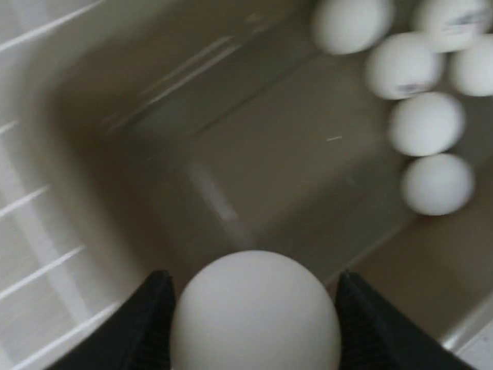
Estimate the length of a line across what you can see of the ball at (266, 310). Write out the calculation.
True size ~ 3.6 cm
Edges: (175, 310), (335, 310)
Apparent size = 335 - 175 = 160 px
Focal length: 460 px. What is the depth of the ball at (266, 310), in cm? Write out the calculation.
Depth = focal length * true size / apparent size = 460 * 3.6 / 160 = 10.3 cm
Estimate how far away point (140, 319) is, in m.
0.09
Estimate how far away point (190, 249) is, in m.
0.28
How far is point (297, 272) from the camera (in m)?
0.11
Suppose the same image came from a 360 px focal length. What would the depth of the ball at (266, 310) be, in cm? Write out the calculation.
Depth = focal length * true size / apparent size = 360 * 3.6 / 160 = 8.1 cm
